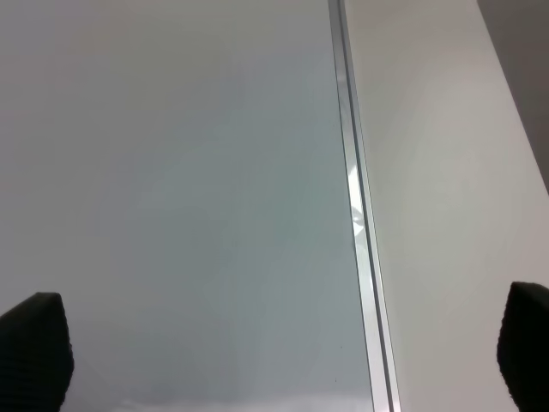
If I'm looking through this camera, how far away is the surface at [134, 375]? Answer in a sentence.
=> The estimated depth of the surface at [134, 375] from the camera is 38 cm.
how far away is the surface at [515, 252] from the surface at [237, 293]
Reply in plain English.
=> Straight-line distance, the surface at [237, 293] to the surface at [515, 252]: 24 cm.
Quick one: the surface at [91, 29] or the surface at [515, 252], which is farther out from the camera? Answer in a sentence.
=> Measured from the camera, the farther of the surface at [515, 252] and the surface at [91, 29] is the surface at [91, 29].
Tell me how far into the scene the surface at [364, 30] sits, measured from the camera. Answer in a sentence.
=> The depth at the surface at [364, 30] is 66 cm.
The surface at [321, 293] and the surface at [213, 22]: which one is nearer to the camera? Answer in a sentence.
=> Between the surface at [321, 293] and the surface at [213, 22], the one more in the foreground is the surface at [321, 293].
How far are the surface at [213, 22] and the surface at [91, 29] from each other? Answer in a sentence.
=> From the surface at [213, 22] to the surface at [91, 29] it is 14 cm.
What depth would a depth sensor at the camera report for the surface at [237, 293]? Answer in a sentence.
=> The distance between the camera and the surface at [237, 293] comes out to 42 cm.
